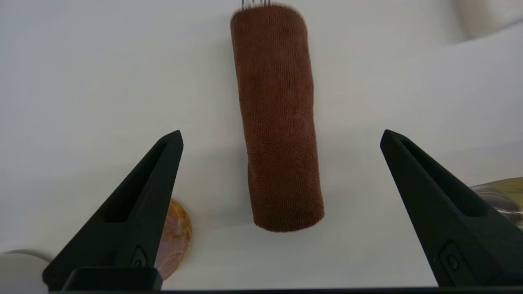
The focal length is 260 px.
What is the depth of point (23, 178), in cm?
26.4
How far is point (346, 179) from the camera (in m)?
0.241
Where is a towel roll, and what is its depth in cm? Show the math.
Position in the image: (278, 119)
Endpoints: (242, 118), (313, 110)
Size in the image = √((313 - 242)² + (118 - 110)²) = 71 px
Real size ≈ 5.7 cm
Depth = focal length · real size / size in the image = 260 · 5.7 / 71 = 20.9 cm
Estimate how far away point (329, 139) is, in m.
0.241
